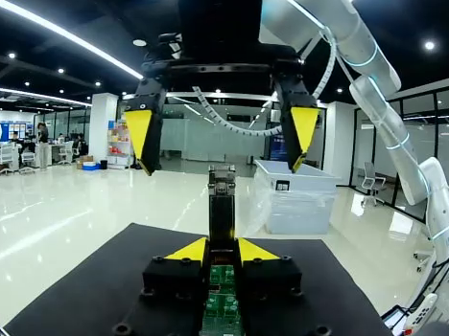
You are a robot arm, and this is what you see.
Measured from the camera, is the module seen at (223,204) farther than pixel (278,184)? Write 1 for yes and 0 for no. 0
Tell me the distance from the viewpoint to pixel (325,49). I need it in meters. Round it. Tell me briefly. The camera is separated from pixel (325,49) by 2.67 m.
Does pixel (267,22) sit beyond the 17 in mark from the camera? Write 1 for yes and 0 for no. 0
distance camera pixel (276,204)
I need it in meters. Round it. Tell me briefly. In this image, the depth of pixel (276,204) is roughly 2.23 m.
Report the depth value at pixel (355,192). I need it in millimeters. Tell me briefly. Looking through the camera, pixel (355,192) is about 4564 mm away.
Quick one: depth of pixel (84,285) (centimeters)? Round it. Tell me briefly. Relative to the camera, pixel (84,285) sits at a depth of 30 cm.
